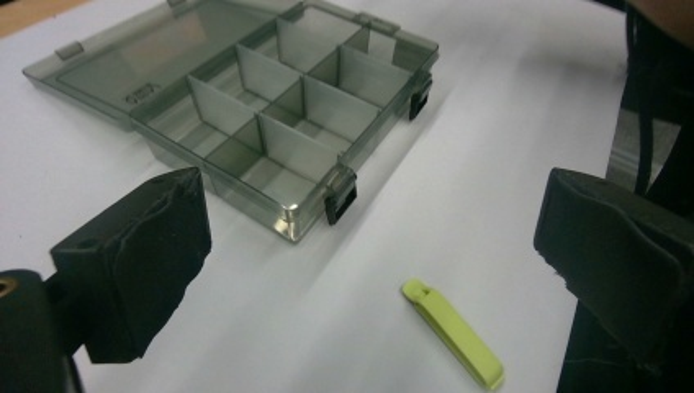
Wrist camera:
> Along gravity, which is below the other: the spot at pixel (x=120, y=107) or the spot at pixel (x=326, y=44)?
spot at pixel (x=120, y=107)
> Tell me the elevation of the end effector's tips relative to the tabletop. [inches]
4.2
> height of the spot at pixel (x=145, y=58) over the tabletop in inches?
0.0
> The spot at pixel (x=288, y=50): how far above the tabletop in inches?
0.8
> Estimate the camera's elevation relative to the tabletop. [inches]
7.8
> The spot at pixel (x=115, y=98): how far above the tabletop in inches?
0.6
